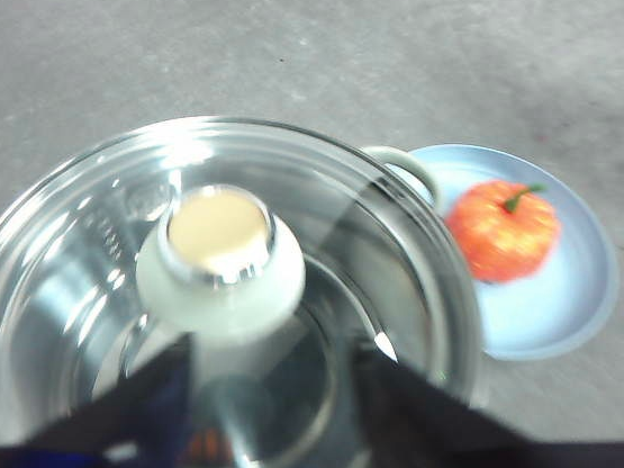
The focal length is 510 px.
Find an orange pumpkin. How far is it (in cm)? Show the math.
Pixel: (505, 227)
Edges: (483, 184), (530, 274)
Apparent size = √((530 - 483)² + (274 - 184)²) = 102 px
Physical size ≈ 7.7 cm
Depth = focal length × physical size / apparent size = 510 × 7.7 / 102 = 38.5 cm
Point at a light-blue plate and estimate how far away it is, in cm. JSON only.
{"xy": [540, 316], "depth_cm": 40.3}
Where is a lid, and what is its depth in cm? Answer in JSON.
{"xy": [55, 320], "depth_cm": 27.5}
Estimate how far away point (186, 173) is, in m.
0.310
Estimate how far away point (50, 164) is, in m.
0.475
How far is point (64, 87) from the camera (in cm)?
53.4
